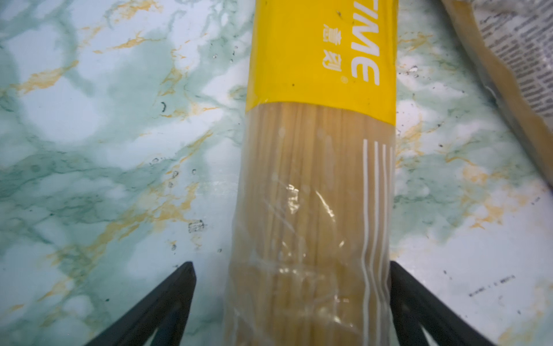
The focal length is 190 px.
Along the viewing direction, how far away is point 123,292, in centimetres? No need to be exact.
Approximately 10 cm.
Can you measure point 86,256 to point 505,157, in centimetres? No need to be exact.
~24 cm
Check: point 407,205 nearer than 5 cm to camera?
No.
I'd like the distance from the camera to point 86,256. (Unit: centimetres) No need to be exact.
10 cm.
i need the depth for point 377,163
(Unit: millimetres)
Somewhere near 81 mm.
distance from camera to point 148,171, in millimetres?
Estimated at 111 mm.
